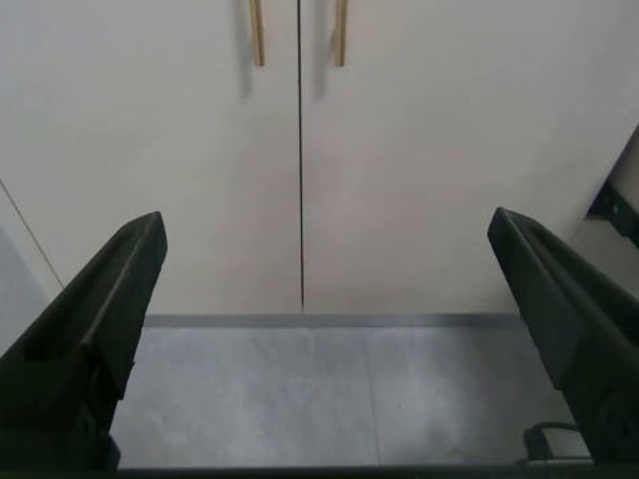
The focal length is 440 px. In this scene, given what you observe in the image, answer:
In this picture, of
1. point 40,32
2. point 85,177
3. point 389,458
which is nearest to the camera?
point 40,32

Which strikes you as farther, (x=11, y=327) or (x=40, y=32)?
(x=11, y=327)

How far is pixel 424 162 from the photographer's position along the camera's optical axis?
0.586 metres

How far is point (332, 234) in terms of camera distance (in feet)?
2.207

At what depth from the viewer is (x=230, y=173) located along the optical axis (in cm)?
58.4

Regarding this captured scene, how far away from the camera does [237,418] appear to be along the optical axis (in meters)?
0.783

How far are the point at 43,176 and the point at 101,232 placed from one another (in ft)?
0.375

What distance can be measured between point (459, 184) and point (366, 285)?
244mm

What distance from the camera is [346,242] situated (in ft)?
2.258

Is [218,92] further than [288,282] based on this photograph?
No

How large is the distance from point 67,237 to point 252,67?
39.9 centimetres

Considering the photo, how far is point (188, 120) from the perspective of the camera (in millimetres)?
527

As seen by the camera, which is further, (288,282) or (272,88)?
(288,282)

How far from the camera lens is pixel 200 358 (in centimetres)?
86.9

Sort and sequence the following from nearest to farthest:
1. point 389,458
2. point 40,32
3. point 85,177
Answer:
point 40,32
point 85,177
point 389,458

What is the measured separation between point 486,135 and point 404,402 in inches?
20.08

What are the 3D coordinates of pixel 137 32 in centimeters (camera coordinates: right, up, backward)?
(-19.3, 22.0, -45.1)

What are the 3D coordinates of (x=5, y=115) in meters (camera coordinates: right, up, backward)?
(-0.380, 0.151, -0.504)

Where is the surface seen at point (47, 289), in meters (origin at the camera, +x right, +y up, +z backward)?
(-0.471, -0.086, -0.723)

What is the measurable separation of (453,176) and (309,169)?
197mm

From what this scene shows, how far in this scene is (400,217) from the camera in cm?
65.4

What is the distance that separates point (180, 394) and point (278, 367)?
195mm

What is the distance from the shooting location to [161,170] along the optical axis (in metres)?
0.575
